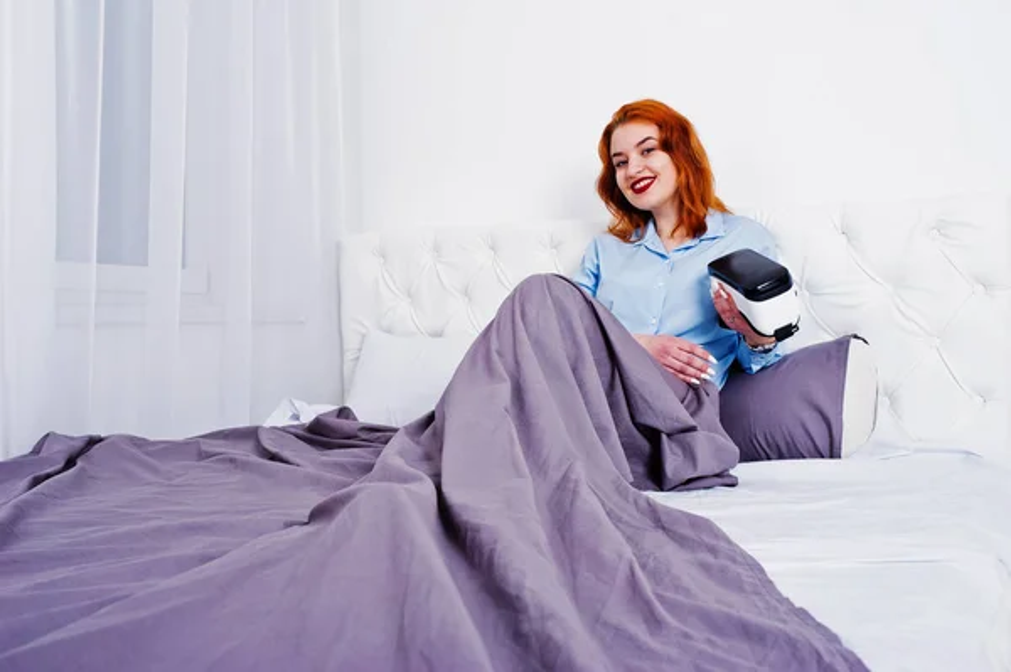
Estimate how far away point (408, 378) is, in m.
1.759
